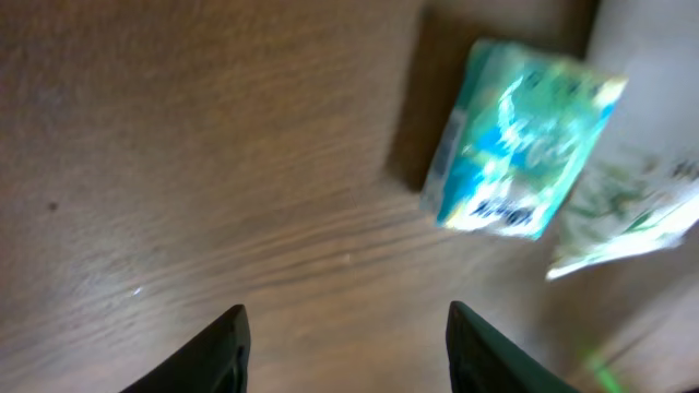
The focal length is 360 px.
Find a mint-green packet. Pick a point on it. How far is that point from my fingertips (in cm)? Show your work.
Where the fingertips would meet: at (346, 322), depth ≈ 9.5 cm
Mint-green packet: at (535, 102), depth ≈ 12.5 cm
Ahead = object depth - fingertip depth = 12.5 - 9.5 = 3.0 cm
Right of the fingertips ≈ 6.7 cm
Down from the fingertips ≈ -6.8 cm
Total distance = √(ahead² + right² + down²) = √(3.0² + 6.7² + (-6.8)²) = 10.0 cm
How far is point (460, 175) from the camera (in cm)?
14.2
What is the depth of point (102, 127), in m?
0.13
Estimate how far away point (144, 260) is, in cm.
16.2
